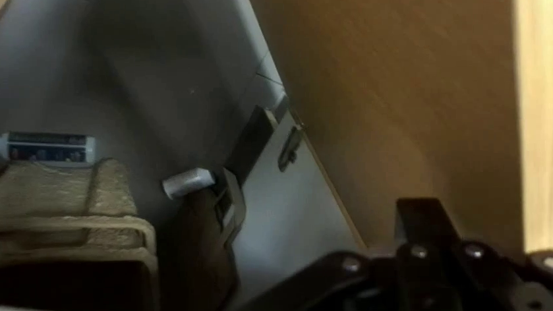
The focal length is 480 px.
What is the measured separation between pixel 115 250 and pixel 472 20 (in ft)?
2.259

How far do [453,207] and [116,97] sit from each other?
2.638 feet

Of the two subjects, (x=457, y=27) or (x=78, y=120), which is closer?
(x=457, y=27)

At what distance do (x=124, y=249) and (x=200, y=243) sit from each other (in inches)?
9.67

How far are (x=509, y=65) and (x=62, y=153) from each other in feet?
2.852

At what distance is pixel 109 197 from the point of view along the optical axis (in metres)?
0.816

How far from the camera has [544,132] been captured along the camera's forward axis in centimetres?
9.8

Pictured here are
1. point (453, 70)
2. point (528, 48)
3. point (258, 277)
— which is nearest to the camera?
point (528, 48)

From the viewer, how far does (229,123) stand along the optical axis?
966 millimetres

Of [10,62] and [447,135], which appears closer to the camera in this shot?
[447,135]

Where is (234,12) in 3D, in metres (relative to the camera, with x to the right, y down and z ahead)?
(-0.069, -0.243, 0.851)

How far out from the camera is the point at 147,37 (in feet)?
2.762

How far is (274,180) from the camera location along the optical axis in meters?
0.838

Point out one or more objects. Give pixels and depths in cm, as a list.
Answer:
- tan bin (48,230): 72.0 cm
- small bottle (48,148): 85.0 cm

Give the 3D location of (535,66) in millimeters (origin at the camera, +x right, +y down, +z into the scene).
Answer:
(50, -17, 89)

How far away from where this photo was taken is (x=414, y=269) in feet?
0.373

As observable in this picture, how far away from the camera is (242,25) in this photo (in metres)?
0.866

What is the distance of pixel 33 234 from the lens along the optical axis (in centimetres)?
71.4
